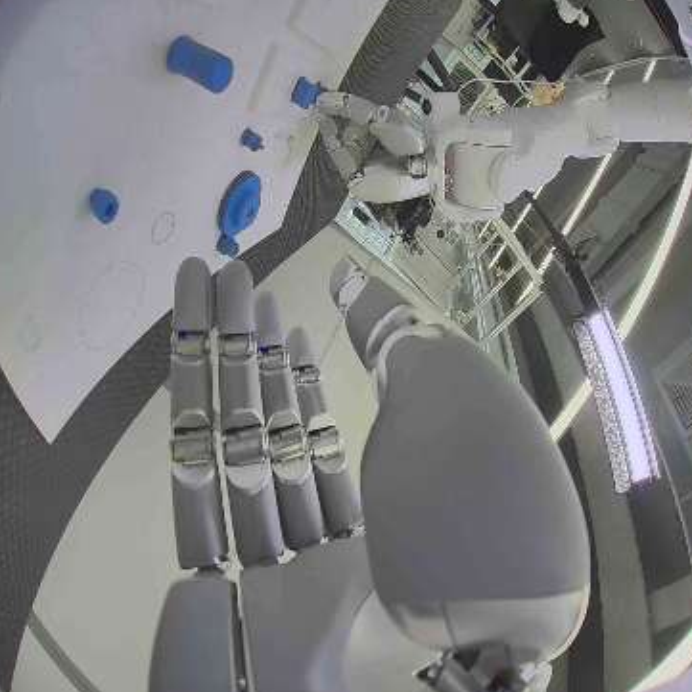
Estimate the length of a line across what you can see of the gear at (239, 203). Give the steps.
True size ≈ 5.9 cm
Opposite edges: (232, 236), (248, 170)
Apparent size = √((248 - 232)² + (236 - 170)²) = 68 px
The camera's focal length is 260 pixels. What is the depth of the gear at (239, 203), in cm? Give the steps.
Depth = focal length · true size / apparent size = 260 · 5.9 / 68 = 22.6 cm
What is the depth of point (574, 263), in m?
0.58
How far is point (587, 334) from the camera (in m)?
0.54
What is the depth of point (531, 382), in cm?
248.4
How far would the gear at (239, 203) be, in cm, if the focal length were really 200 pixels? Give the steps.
Depth = focal length · true size / apparent size = 200 · 5.9 / 68 = 17.4 cm
